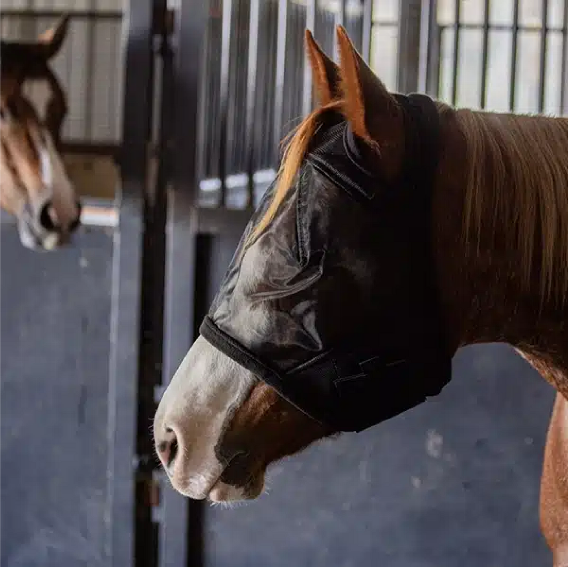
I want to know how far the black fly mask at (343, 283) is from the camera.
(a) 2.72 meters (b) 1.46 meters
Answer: (b) 1.46 meters
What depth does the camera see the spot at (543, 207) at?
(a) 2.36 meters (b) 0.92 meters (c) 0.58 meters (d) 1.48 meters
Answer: (d) 1.48 meters
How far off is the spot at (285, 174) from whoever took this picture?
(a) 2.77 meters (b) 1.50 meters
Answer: (b) 1.50 meters
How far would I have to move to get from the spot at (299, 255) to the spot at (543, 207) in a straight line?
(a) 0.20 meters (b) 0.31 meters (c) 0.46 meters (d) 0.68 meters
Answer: (b) 0.31 meters
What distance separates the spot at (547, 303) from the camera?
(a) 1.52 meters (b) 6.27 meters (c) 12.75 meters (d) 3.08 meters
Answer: (a) 1.52 meters
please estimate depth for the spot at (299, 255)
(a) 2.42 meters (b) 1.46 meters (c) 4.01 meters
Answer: (b) 1.46 meters
